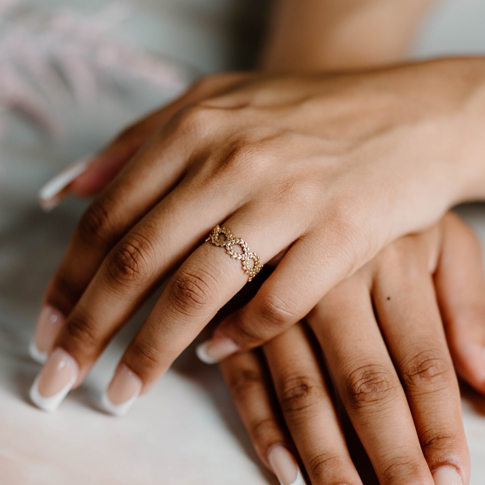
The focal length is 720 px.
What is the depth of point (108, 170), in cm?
25.7
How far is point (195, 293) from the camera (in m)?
0.20
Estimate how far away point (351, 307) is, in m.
0.22
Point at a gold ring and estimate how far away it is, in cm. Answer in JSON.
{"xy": [233, 253], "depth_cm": 20.3}
